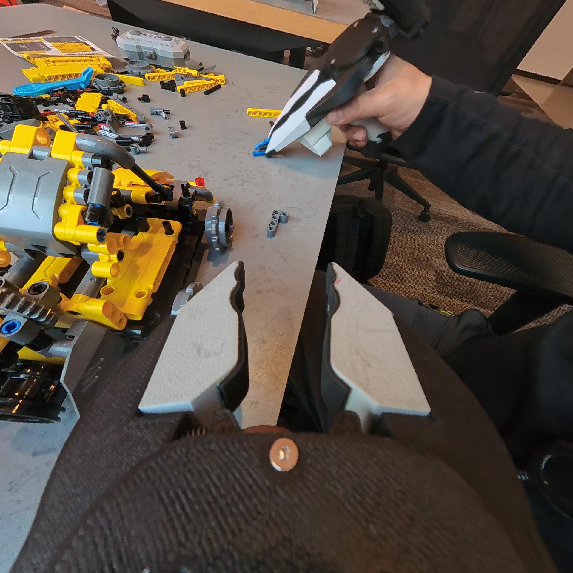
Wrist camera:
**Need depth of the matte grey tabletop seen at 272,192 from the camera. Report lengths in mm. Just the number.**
262

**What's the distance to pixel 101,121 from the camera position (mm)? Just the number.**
288

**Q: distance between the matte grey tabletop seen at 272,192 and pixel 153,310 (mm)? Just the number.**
179

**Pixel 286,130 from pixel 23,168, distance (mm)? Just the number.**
241

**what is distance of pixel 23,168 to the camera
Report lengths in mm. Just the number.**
97

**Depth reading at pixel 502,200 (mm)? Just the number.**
284

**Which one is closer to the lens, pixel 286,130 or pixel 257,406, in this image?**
pixel 257,406

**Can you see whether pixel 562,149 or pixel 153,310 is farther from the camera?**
pixel 562,149

